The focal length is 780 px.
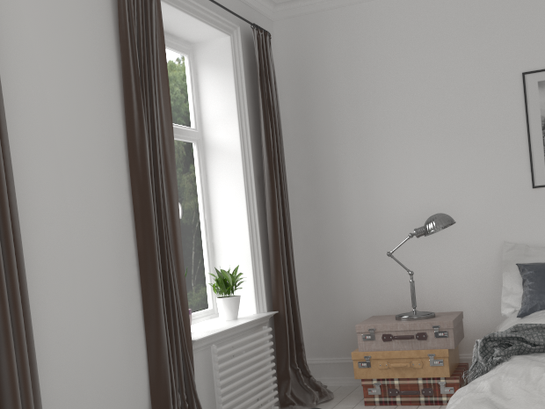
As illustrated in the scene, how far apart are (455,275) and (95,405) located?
10.4ft

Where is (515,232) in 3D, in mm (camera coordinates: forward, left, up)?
(5593, -1720, -202)

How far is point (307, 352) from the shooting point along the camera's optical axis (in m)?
6.13

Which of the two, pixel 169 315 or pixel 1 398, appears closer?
pixel 1 398

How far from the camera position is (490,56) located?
5672mm

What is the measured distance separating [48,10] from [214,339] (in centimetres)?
208

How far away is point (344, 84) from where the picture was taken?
6041 mm

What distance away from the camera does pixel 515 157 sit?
221 inches

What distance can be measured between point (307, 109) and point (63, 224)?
3.14 metres

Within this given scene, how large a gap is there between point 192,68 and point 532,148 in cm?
245

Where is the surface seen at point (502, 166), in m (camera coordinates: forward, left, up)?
(5.63, -1.63, 0.26)

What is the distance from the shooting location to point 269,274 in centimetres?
560

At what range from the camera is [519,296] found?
513 cm

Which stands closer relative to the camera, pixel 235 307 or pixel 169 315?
pixel 169 315

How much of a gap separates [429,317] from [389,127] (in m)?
1.50

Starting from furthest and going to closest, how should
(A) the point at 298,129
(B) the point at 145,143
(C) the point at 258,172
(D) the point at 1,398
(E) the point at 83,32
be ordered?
(A) the point at 298,129
(C) the point at 258,172
(B) the point at 145,143
(E) the point at 83,32
(D) the point at 1,398

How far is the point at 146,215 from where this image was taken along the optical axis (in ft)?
12.8

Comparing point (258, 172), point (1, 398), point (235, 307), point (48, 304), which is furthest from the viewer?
point (258, 172)

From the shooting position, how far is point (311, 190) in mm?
6125

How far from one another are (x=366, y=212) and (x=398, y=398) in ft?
4.87

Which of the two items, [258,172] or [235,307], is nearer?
[235,307]

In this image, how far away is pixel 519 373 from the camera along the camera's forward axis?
345cm

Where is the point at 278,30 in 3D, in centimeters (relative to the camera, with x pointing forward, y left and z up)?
(623, -4, 136)
